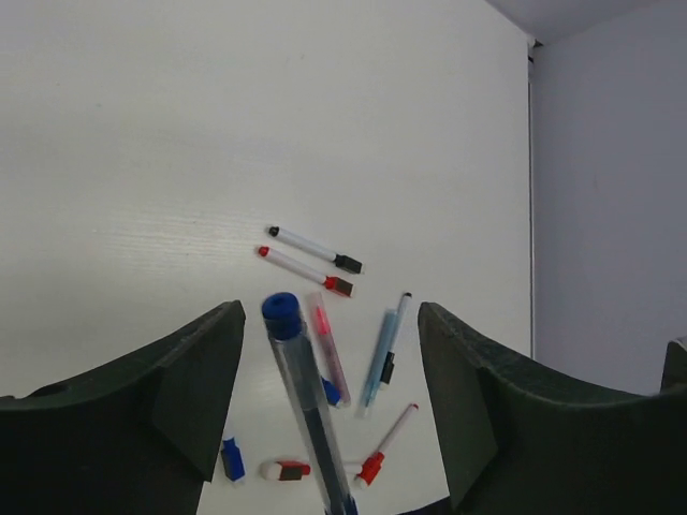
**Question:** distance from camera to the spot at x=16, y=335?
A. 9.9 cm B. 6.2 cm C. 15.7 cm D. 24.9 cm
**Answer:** D

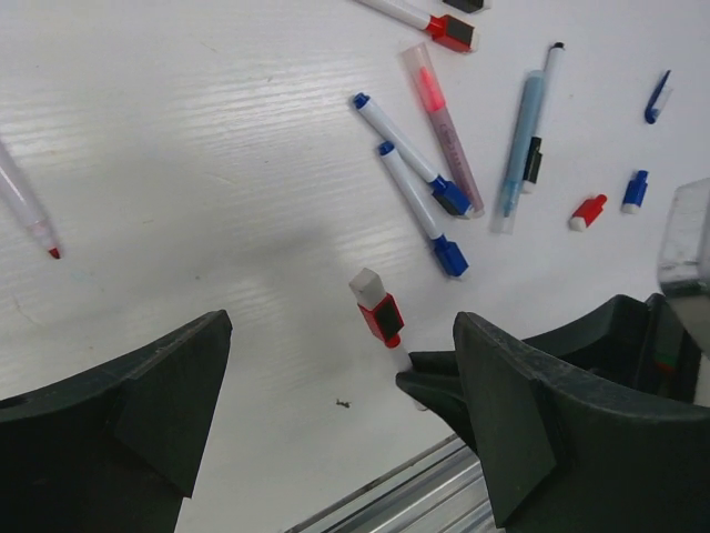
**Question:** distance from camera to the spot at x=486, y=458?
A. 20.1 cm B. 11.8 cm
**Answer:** B

